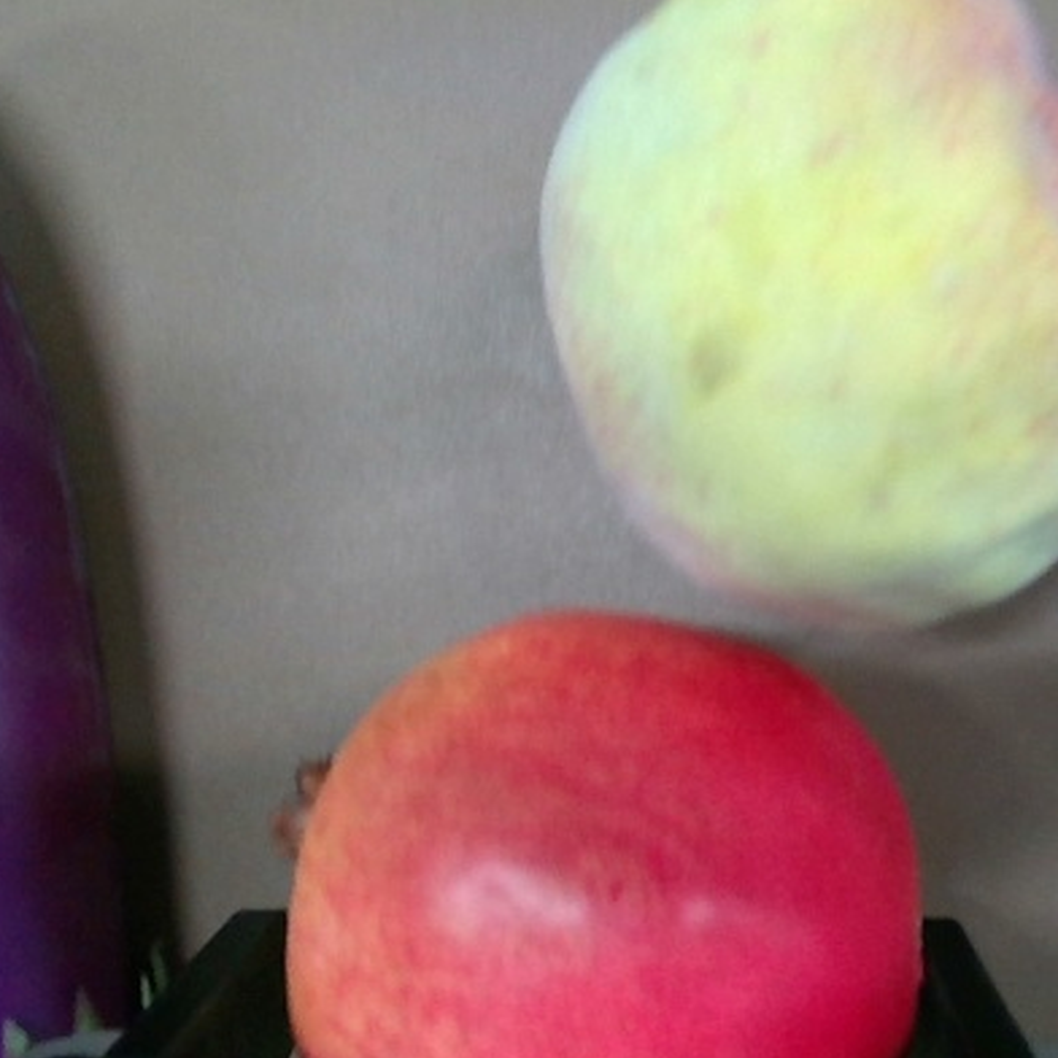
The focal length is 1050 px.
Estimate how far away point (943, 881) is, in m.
0.162
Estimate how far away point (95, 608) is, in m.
0.191
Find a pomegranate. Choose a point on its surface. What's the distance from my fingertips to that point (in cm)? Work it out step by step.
Where the fingertips would meet: at (610, 940), depth ≈ 16.4 cm
Pomegranate: at (605, 908), depth ≈ 10.6 cm
Forward = object depth - fingertip depth = 10.6 - 16.4 = -5.8 cm
Right of the fingertips ≈ 0.3 cm
Down from the fingertips ≈ -2.4 cm
Distance = sqrt(forward^2 + right^2 + down^2) = sqrt((-5.8)^2 + 0.3^2 + (-2.4)^2) = 6.3 cm
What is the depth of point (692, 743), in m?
0.115
